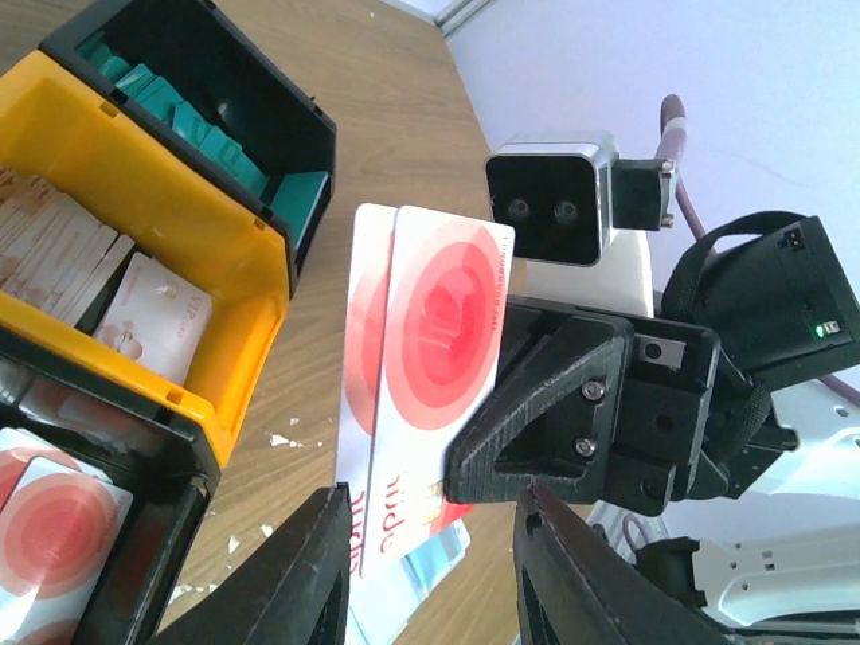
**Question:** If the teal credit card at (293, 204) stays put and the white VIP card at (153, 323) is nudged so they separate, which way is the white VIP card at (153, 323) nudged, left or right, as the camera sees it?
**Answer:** left

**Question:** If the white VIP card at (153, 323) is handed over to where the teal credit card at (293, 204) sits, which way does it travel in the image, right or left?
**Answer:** right

